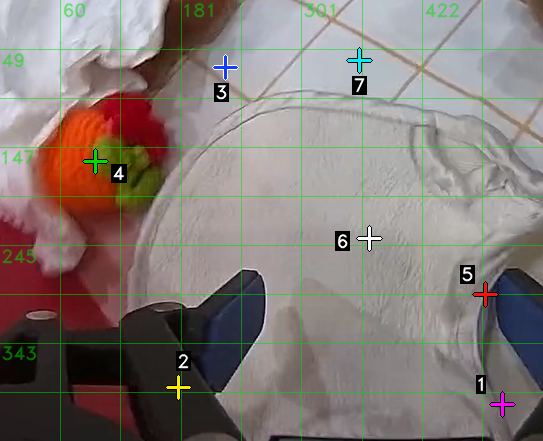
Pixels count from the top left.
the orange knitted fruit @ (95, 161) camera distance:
21.0 centimetres
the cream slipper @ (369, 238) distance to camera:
18.7 centimetres
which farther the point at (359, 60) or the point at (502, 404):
the point at (359, 60)
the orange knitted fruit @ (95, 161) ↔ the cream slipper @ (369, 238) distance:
10.5 centimetres
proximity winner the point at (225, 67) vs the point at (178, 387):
the point at (178, 387)
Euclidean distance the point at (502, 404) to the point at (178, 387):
11.5 centimetres
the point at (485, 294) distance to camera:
16.1 centimetres
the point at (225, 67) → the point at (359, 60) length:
6.0 centimetres
